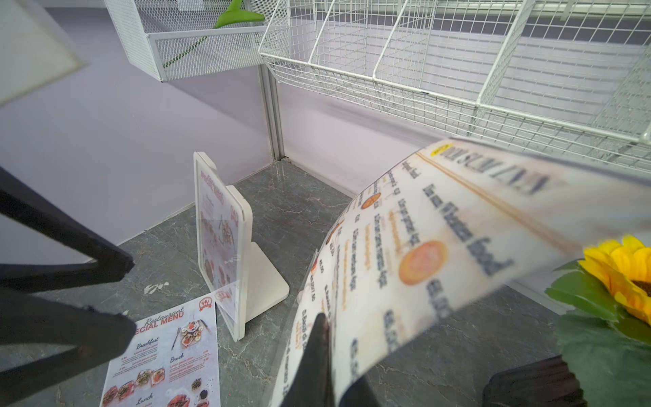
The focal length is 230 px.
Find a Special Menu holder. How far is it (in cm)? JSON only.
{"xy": [238, 270], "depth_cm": 27.5}
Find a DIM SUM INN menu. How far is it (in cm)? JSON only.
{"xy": [473, 224], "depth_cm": 5.8}
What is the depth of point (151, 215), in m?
0.53
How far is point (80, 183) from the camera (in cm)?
42.1
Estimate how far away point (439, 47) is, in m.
0.35
